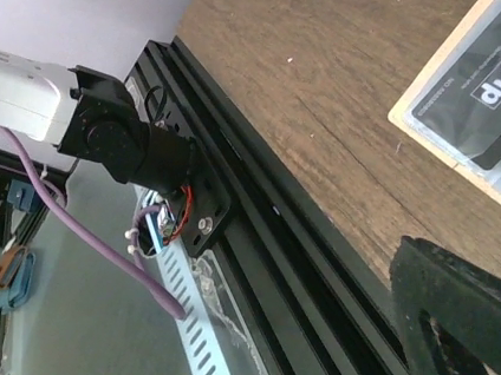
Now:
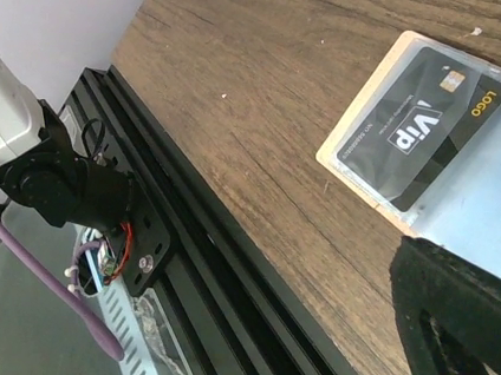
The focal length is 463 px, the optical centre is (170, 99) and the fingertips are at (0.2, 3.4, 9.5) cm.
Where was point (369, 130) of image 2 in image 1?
[449, 85]
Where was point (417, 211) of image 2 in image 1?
out of view
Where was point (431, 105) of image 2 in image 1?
out of view
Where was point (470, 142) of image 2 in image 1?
out of view
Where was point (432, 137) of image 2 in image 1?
out of view
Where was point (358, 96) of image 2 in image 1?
[438, 51]
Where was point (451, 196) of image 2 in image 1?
out of view
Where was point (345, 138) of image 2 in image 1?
[422, 94]
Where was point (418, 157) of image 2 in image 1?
out of view
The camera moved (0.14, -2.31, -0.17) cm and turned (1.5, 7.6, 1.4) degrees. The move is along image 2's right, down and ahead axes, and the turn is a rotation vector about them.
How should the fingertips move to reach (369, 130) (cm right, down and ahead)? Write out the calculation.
Same point in image 1: (449, 85)
Lens distortion: small
Corrected for the turn = (449, 85) rotated by (-1.5, -7.6, -1.4) degrees = (371, 92)
Shift in y = 92 − 130 = -38 px
Pixels from centre = 92 − 99 = -7 px
Depth = (focal length × move down − pixels from centre × move ahead) ÷ shift = (463 × (-2.31) − (-7) × (-0.17)) ÷ (-38) = (-1069.53 − 1.19) ÷ (-38) = -1070.72 ÷ (-38) = 28.2 cm
Right of the camera = (x − centre x) × depth ÷ focal length = (369 − 170) × 28.2 ÷ 463 = 12.1 cm
Down from the camera = (y − centre y) × depth ÷ focal length = (130 − 99) × 28.2 ÷ 463 = 1.9 cm
From the fingertips = (right, down, depth) − fingertips = (12.1, 1.9, 28.2) − (0.2, 3.4, 9.5) = (11.9, -1.5, 18.7) cm
Would closing now pinch that exact spot? no
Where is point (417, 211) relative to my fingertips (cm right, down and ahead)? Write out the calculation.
Same point in image 1: out of view, so can't triangulate
Estimated depth ≈ 24.7 cm
Right of the camera ≈ 13.4 cm
Down from the camera ≈ 6.1 cm
From the fingertips = (right, down, depth) − fingertips = (13.4, 6.1, 24.7) − (0.2, 3.4, 9.5) = (13.2, 2.7, 15.2) cm
Would closing now pinch that exact spot? no
